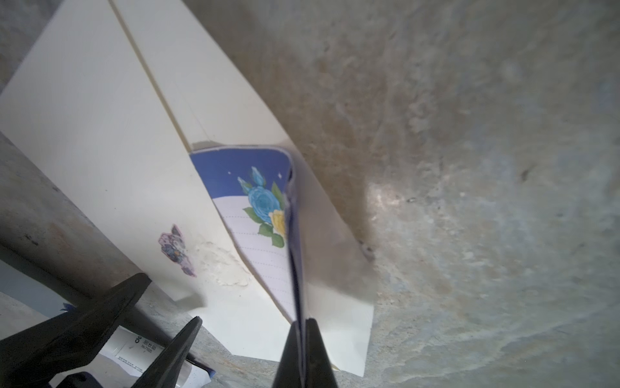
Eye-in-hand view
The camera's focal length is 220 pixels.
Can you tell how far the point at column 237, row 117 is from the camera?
Approximately 8.1 cm.
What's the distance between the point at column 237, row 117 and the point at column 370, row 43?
Approximately 4.9 cm.
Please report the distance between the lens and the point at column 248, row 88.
Approximately 7.5 cm.
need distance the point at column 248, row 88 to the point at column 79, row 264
Approximately 21.0 cm.
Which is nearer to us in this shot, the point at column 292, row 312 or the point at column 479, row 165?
The point at column 479, row 165.
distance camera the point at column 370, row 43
Approximately 6.2 cm.
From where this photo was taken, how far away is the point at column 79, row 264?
Approximately 17.9 cm.
